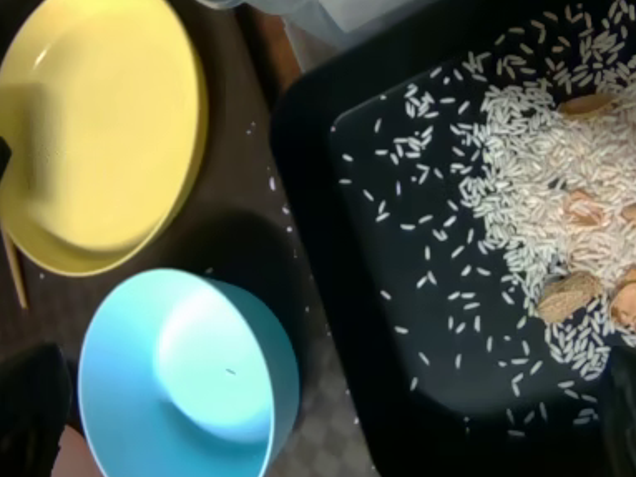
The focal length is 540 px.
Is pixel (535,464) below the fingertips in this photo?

Yes.

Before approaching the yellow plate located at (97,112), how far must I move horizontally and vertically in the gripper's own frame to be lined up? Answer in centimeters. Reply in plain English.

Move 14.9 centimetres left and 2.4 centimetres down.

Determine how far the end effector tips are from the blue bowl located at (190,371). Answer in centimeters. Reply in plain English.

Close to 22.6 centimetres.

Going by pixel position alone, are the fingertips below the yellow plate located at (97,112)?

Yes.

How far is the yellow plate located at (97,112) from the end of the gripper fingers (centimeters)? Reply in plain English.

Approximately 30.1 centimetres.

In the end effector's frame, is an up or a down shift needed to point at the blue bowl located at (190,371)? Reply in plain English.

It's down.

